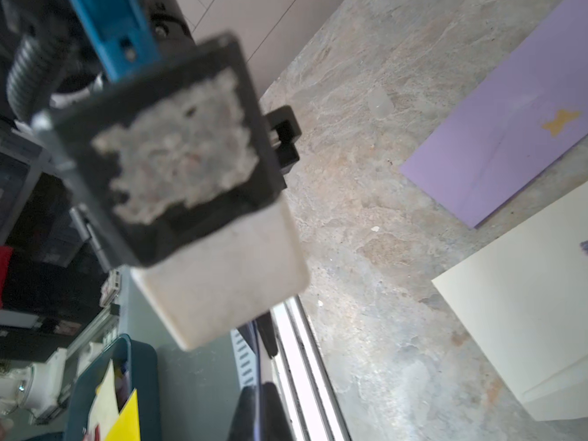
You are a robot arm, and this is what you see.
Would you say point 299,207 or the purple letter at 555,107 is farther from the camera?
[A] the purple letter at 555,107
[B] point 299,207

[B]

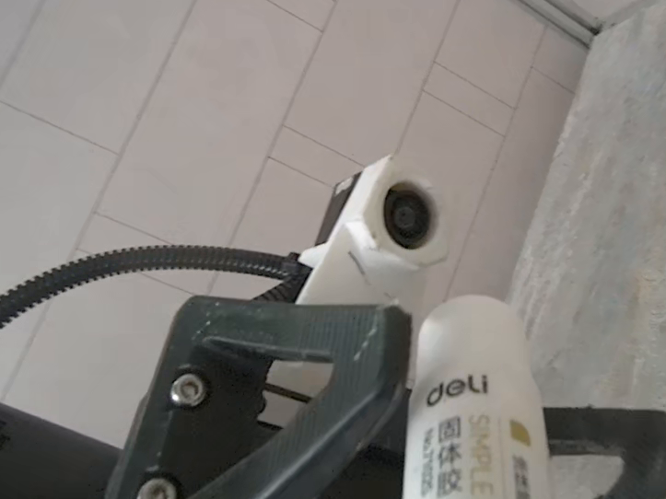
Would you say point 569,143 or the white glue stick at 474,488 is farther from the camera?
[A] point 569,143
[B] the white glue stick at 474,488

[A]

